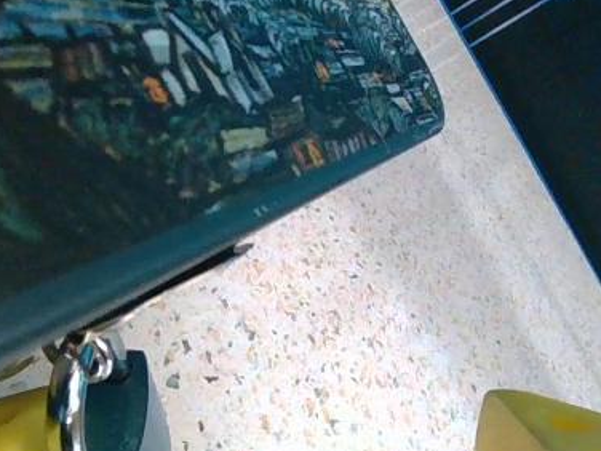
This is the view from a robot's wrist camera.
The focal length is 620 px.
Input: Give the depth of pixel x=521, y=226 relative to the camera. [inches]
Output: approximately 16.9 in
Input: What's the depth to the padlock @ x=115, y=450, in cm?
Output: approximately 8.4 cm
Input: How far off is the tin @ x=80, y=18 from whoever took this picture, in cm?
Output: approximately 5.3 cm
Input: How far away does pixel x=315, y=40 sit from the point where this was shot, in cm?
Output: approximately 8.7 cm
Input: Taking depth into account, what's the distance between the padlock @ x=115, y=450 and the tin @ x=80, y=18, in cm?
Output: approximately 5.7 cm
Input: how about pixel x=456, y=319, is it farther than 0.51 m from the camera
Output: nope
